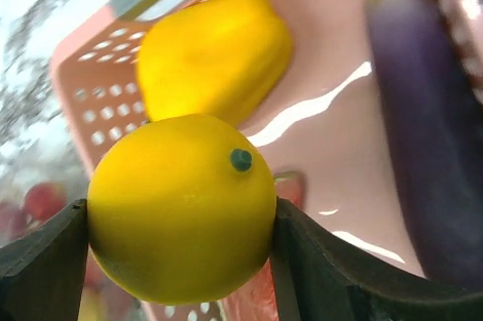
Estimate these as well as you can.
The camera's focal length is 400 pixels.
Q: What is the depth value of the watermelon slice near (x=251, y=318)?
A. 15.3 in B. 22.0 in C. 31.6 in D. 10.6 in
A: D
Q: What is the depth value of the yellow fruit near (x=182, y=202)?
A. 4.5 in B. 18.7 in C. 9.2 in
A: A
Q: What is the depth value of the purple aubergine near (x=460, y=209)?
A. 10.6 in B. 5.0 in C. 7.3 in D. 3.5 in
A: C
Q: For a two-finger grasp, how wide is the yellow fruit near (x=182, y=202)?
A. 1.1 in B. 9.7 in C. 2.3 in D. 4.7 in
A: C
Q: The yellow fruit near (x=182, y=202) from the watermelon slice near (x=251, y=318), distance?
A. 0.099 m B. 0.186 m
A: B
